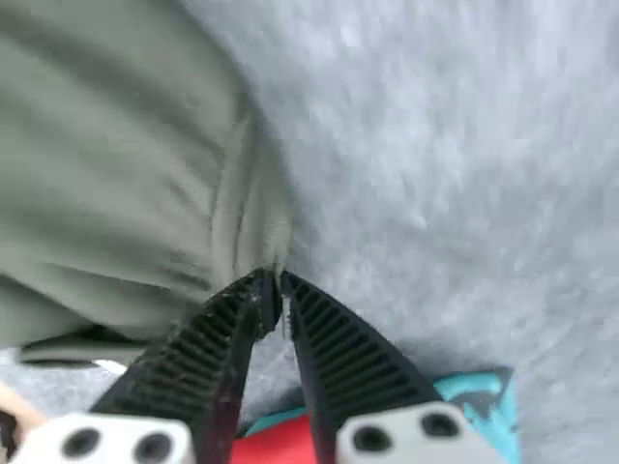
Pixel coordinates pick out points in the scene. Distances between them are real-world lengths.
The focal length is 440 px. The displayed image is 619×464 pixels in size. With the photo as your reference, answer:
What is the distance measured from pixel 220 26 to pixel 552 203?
0.397ft

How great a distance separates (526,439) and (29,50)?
24.3 cm

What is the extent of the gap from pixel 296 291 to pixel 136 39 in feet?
0.28

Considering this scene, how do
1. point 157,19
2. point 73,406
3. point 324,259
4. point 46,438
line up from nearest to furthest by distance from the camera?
point 46,438
point 157,19
point 324,259
point 73,406

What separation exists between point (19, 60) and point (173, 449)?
119mm

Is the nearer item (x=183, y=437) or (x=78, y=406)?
(x=183, y=437)

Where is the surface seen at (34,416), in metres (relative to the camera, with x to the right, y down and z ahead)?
(-0.126, 0.090, 0.206)

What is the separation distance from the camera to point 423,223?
0.15 m

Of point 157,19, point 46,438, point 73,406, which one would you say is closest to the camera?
point 46,438

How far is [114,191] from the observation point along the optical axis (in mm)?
147

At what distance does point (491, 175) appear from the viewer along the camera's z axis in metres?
0.14

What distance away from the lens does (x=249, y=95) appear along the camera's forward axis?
13.6 centimetres

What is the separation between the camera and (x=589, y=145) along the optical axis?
0.14 meters

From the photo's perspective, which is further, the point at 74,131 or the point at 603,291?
the point at 603,291

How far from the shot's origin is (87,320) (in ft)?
0.55

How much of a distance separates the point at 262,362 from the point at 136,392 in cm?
10.3

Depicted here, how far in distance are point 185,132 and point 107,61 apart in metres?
0.03

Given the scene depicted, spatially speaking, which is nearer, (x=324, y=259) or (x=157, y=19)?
(x=157, y=19)

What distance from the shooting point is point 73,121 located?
0.450ft

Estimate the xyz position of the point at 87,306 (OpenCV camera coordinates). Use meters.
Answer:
(-0.079, 0.030, 0.160)

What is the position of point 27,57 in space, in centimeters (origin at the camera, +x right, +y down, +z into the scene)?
(-8.1, -4.9, 12.8)

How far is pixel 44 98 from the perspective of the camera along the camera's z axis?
0.13 metres

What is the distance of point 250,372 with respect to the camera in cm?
18.7
